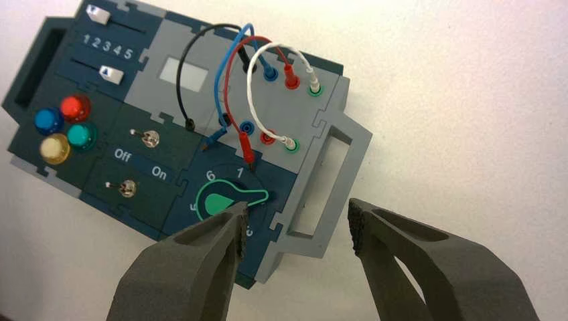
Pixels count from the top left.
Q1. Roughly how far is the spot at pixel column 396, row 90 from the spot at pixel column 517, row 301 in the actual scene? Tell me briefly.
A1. 30 centimetres

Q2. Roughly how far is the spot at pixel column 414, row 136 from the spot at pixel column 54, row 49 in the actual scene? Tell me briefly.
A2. 43 centimetres

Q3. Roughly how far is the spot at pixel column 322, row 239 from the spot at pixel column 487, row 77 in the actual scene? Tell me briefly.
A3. 27 centimetres

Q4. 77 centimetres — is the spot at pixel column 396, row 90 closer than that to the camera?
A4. yes

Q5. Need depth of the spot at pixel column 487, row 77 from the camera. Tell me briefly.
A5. Roughly 32 centimetres.

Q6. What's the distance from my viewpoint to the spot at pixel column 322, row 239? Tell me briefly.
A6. 24 centimetres or so.

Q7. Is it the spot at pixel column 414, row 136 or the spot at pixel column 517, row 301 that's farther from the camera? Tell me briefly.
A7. Farther: the spot at pixel column 414, row 136

